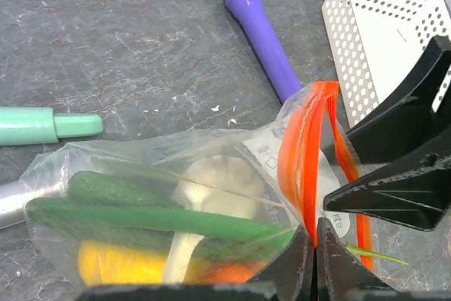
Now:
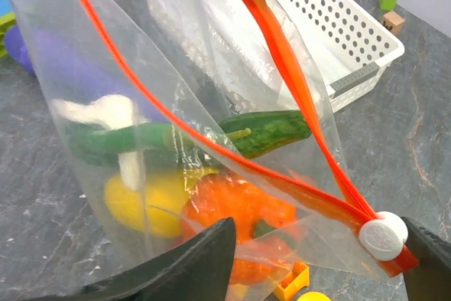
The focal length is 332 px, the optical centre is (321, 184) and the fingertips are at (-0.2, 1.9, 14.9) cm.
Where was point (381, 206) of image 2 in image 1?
[406, 248]
